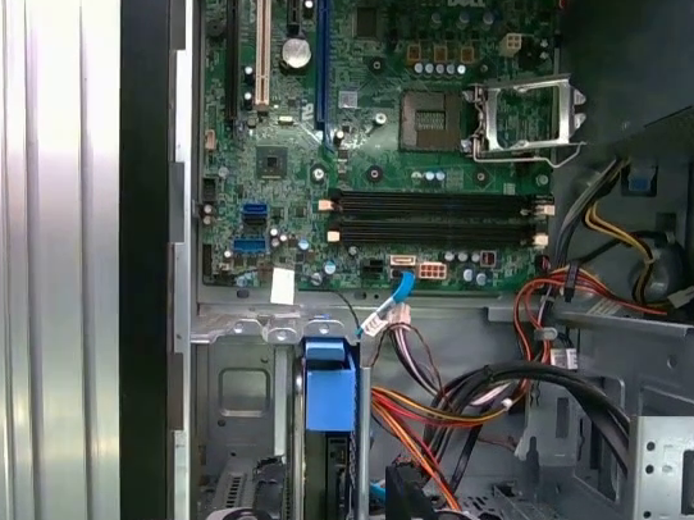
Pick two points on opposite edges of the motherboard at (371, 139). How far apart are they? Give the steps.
Physical size ≈ 24.0 cm
Opposite edges: (204, 139), (555, 139)
Apparent size = 555 - 204 = 351 px
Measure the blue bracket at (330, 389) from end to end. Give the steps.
Physical size ≈ 4.0 cm
Opposite edges: (330, 338), (330, 430)
Apparent size = 430 - 338 = 92 px
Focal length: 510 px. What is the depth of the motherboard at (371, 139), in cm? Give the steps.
Depth = focal length × physical size / apparent size = 510 × 24.0 / 351 = 34.9 cm
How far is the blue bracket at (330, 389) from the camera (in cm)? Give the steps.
Depth = focal length × physical size / apparent size = 510 × 4.0 / 92 = 22.2 cm
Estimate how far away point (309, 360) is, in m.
0.217
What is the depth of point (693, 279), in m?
0.357
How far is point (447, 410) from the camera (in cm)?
31.1
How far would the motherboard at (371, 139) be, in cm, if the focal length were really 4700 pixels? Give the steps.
Depth = focal length × physical size / apparent size = 4700 × 24.0 / 351 = 321.4 cm
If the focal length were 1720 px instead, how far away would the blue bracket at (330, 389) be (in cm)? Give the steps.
Depth = focal length × physical size / apparent size = 1720 × 4.0 / 92 = 74.8 cm
